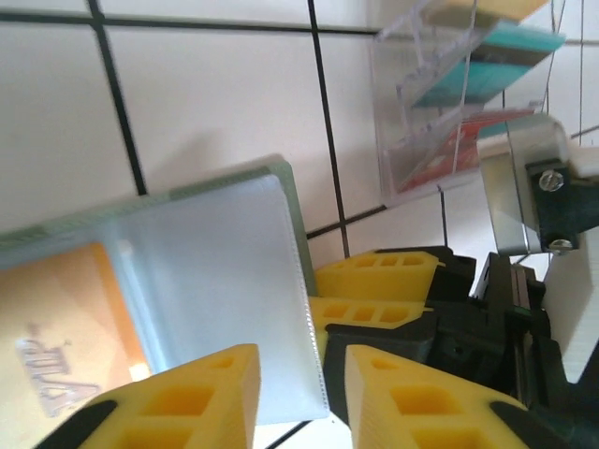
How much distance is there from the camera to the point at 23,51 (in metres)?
0.114

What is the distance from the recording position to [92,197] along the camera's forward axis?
0.129 meters

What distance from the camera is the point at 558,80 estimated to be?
37.6cm

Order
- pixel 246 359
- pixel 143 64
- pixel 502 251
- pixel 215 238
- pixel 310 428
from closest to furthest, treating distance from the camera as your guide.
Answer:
pixel 246 359, pixel 502 251, pixel 143 64, pixel 215 238, pixel 310 428

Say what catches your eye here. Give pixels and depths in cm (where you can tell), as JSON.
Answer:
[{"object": "clear tray", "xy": [450, 103]}, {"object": "card holder", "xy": [214, 271], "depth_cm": 15.7}]

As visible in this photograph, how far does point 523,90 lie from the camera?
33.0cm

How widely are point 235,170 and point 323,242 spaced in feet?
0.207

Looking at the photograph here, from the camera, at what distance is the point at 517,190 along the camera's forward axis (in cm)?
10.5

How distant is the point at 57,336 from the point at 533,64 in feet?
0.893

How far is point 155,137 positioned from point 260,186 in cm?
4.9

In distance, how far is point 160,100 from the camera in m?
0.140

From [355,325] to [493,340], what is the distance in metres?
0.046

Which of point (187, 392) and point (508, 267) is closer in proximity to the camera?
point (187, 392)

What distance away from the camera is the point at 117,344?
13.1 cm

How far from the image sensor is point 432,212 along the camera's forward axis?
0.845ft

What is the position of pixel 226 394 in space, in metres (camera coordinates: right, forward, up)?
(-0.013, 0.067, -0.030)

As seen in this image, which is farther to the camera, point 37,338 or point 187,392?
point 37,338

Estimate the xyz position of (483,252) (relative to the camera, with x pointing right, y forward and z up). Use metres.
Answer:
(0.155, 0.307, -0.021)
